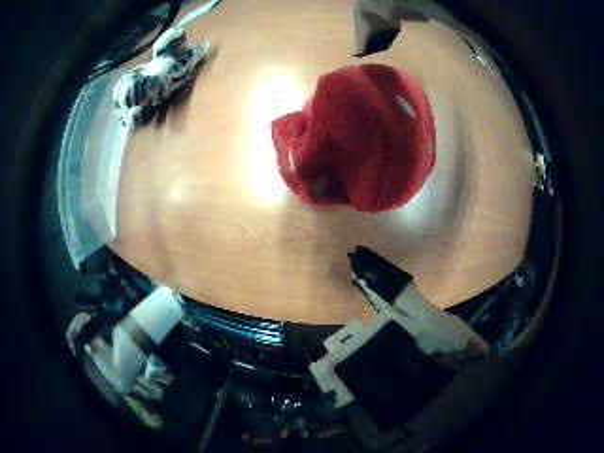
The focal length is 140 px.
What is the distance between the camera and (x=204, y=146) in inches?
4.62

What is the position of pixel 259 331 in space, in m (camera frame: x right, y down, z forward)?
(-0.083, 0.227, 0.243)

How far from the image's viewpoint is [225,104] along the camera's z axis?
10.3 cm

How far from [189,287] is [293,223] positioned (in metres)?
0.21

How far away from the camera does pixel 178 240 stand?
155 millimetres

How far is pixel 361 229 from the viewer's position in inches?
4.97

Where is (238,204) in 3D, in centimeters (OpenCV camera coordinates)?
(-5.9, -1.7, 13.1)

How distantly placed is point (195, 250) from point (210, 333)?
30.7cm

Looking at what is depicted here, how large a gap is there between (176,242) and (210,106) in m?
0.18

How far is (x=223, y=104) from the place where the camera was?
4.07 inches

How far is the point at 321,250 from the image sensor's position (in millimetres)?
136

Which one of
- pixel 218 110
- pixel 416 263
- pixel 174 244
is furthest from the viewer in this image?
pixel 174 244

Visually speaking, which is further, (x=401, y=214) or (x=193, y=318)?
(x=193, y=318)

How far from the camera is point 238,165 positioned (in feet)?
0.40

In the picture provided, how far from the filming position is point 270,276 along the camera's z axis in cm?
15.1

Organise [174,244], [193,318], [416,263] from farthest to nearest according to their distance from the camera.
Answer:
[193,318] > [174,244] > [416,263]

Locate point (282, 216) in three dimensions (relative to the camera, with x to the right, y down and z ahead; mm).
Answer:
(-16, -6, 130)

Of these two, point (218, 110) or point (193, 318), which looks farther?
point (193, 318)

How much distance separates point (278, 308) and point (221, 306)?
0.311 feet

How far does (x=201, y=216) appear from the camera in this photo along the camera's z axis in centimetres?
14.0

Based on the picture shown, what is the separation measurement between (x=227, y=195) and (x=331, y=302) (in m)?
0.17

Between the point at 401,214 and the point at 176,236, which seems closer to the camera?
the point at 401,214
